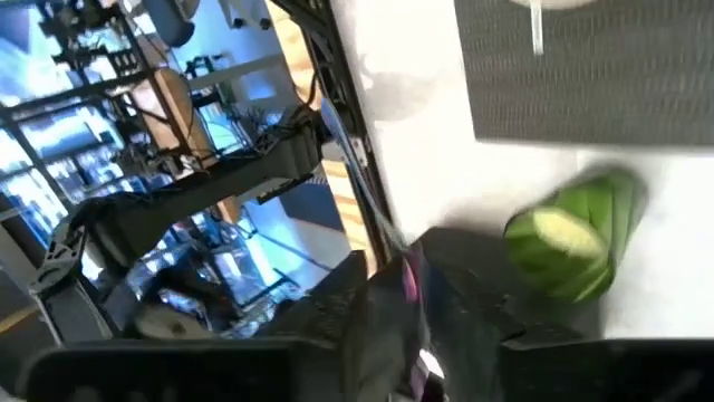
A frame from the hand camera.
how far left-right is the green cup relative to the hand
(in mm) 164 mm right
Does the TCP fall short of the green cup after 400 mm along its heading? no
